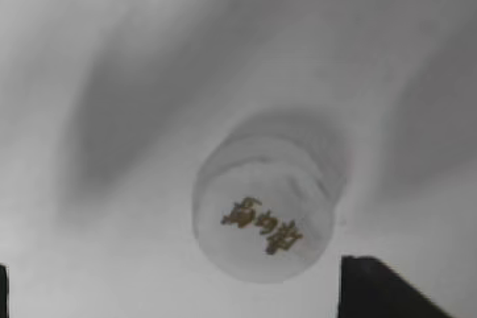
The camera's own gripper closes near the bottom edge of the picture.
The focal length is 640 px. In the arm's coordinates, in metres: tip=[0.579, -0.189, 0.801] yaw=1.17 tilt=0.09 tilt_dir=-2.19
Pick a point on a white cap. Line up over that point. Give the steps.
White cap: pixel (266, 211)
Spot straight below the gripper: (181, 248)
Gap right in the picture ≈ 0.016 m
Gap up in the picture ≈ 0.018 m
Picture right, in the arm's axes = (cos(yaw), sin(yaw)) = (cos(1.17), sin(1.17)) = (0.390, 0.921)
Picture up, in the arm's axes = (-sin(yaw), cos(yaw)) = (-0.921, 0.390)
Move = gap right × picture right + gap up × picture up = 0.016 × (0.390, 0.921) + 0.018 × (-0.921, 0.390) = (-0.010, 0.022) m
New position = tip + move = (0.579, -0.189) + (-0.010, 0.022) = (0.569, -0.167) m
Length of the move = √((-0.010)² + 0.022²) = 0.024 m
Lined up already (within 0.02 m)? 0.024 ≥ 0.02, so no
